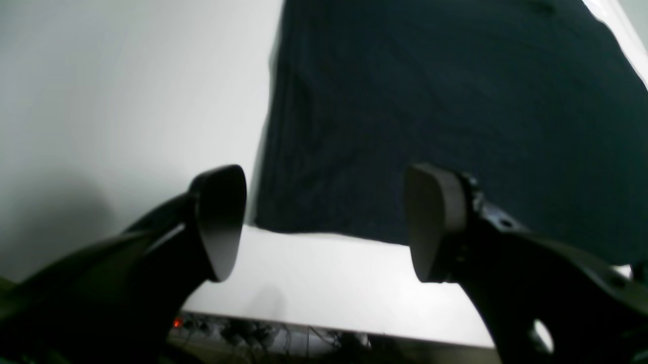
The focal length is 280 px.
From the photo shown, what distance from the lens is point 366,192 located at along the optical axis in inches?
9.41

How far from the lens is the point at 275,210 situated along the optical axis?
21.7 centimetres

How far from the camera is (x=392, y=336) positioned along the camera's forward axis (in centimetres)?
20.2

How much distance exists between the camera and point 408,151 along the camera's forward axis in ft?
0.864

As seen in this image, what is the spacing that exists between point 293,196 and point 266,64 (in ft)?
0.468

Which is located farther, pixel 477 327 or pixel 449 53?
pixel 449 53

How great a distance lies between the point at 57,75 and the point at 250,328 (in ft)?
0.865

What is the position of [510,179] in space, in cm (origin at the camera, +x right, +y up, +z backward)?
(17.9, 0.5, -27.2)

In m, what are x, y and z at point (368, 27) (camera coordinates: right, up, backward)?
(0.046, 0.187, -0.324)

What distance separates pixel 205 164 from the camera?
22.1 cm

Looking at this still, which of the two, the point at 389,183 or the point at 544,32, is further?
the point at 544,32

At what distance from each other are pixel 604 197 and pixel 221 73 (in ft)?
1.343

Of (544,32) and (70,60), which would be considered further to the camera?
(544,32)

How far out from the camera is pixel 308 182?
232mm

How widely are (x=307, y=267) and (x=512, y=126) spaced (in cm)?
26.9

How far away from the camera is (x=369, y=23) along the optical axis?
32.7 centimetres

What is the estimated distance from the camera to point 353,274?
21.1cm

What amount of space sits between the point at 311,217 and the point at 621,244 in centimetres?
30.7

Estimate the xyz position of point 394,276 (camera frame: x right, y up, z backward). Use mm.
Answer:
(51, -72, -216)

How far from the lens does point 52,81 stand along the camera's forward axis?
225 millimetres

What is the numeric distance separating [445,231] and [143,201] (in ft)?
0.690
